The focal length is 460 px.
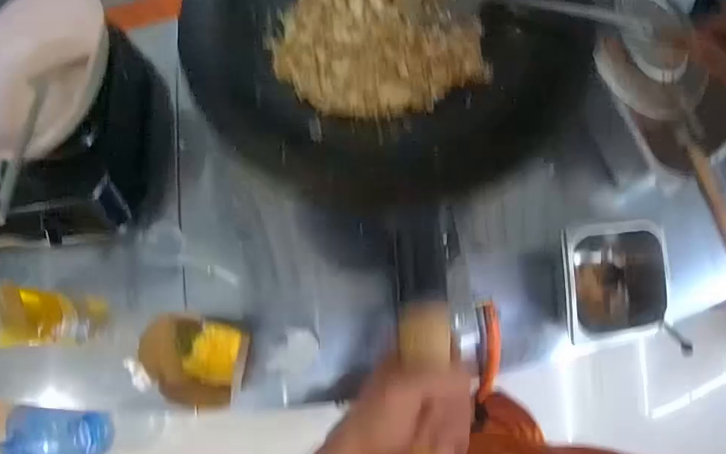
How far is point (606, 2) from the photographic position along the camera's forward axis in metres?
0.555

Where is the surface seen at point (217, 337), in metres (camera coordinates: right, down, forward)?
(-0.203, 0.160, 0.618)

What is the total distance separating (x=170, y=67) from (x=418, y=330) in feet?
2.037

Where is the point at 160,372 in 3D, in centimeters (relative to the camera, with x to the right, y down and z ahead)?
(-26.0, 19.8, 54.2)

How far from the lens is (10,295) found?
497 millimetres

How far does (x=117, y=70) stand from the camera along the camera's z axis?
64.4 cm

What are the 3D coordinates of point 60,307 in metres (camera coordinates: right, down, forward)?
(-0.455, 0.135, 0.584)

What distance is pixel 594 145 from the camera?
0.645 metres

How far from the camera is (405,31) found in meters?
0.470

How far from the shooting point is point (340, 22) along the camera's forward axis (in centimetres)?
46.8

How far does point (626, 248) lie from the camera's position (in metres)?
0.639

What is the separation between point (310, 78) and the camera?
45.9 centimetres

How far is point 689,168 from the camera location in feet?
1.690
